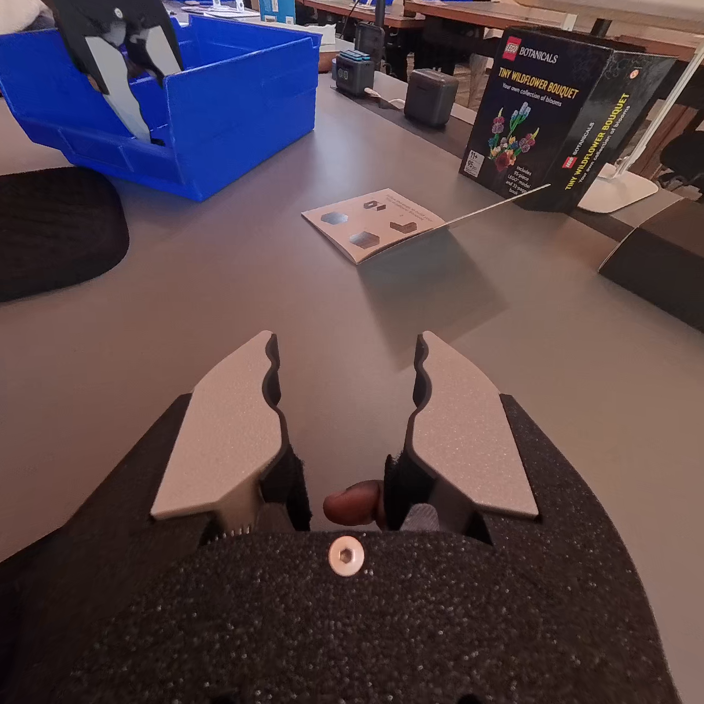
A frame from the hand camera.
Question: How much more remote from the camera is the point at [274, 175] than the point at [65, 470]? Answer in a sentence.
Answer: The point at [274, 175] sits 21cm further back.

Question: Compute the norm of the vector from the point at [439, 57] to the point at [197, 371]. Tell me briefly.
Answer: Approximately 267cm.

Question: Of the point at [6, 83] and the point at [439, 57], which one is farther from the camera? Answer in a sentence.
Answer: It would be the point at [439, 57].

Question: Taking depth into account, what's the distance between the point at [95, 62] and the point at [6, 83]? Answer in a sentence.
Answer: The distance is about 9cm.

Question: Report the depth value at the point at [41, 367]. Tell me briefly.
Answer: 19cm.

